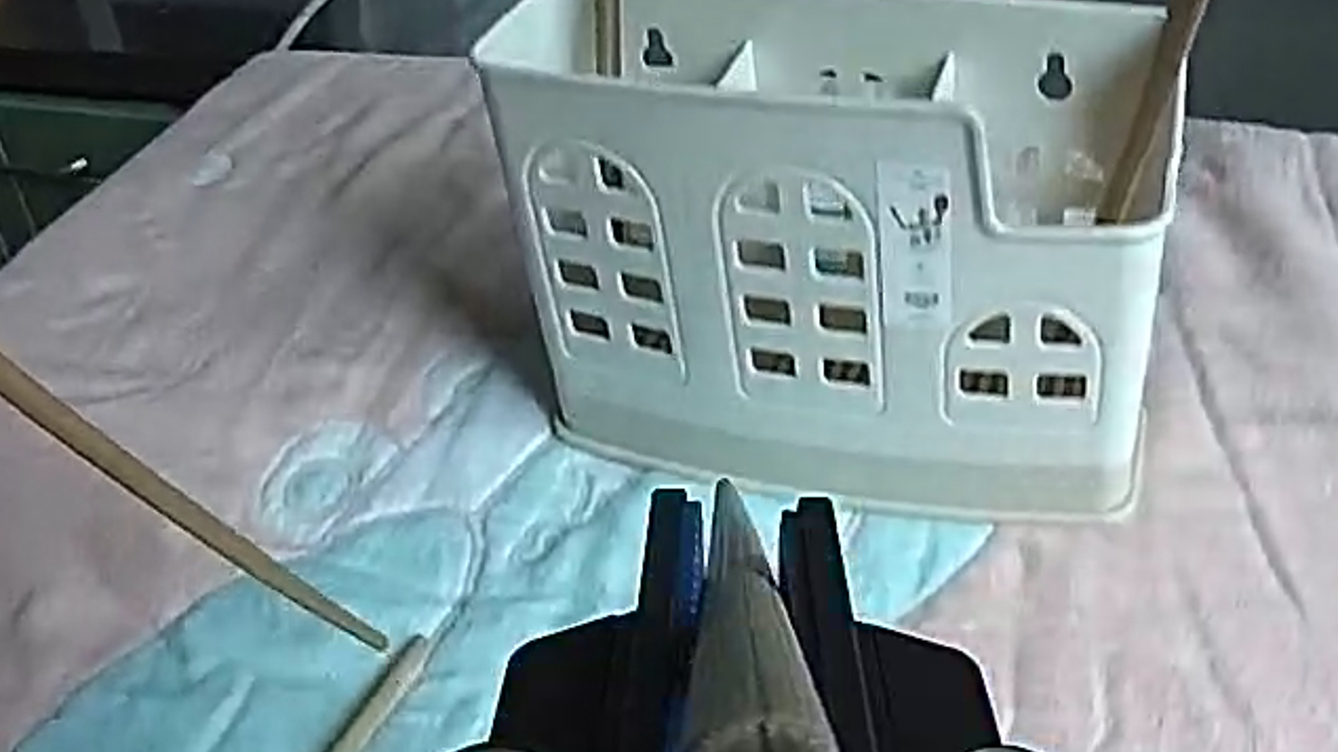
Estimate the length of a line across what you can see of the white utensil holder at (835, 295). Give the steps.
Real size: about 18.6 cm
Edge pixels: (519, 227), (1158, 268)
Apparent size = sqrt((1158 - 519)^2 + (268 - 227)^2) = 640 px
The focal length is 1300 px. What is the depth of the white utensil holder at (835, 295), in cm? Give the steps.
Depth = focal length * real size / apparent size = 1300 * 18.6 / 640 = 37.8 cm
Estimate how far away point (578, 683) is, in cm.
9.0
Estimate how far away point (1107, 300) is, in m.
0.336
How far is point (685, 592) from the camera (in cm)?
10.4
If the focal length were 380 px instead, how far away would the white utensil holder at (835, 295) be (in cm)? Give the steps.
Depth = focal length * real size / apparent size = 380 * 18.6 / 640 = 11.0 cm
